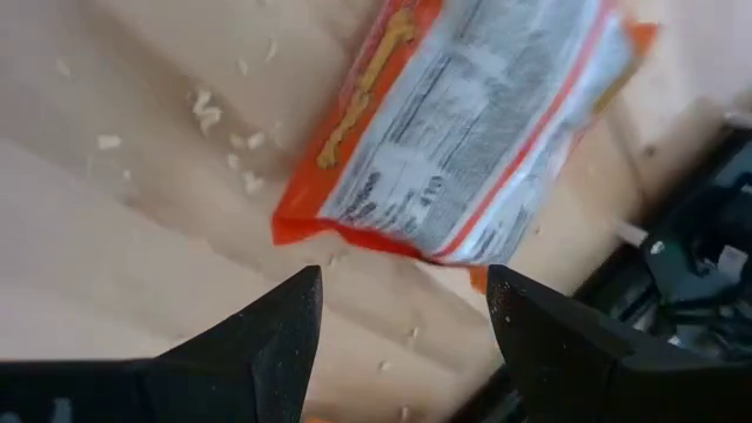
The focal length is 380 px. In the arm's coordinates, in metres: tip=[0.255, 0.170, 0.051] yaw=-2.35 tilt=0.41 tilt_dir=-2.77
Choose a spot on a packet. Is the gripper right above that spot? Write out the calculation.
Packet: at (471, 129)
Spot straight below the gripper: (366, 219)
Error right in the picture ≈ 0.041 m
Error up in the picture ≈ 0.028 m
Picture right, in the arm's axes = (cos(yaw), sin(yaw)) = (cos(-2.35), sin(-2.35)) = (-0.703, -0.711)
Picture up, in the arm's axes = (-sin(yaw), cos(yaw)) = (0.711, -0.703)
Move = error right × picture right + error up × picture up = 0.041 × (-0.703, -0.711) + 0.028 × (0.711, -0.703) = (-0.009, -0.049) m
Goal = tip + move = (0.255, 0.170) + (-0.009, -0.049) = (0.246, 0.121) m
Length of the move = √((-0.009)² + (-0.049)²) = 0.050 m
Lined up (within 0.02 m)? 0.050 ≥ 0.02, so no
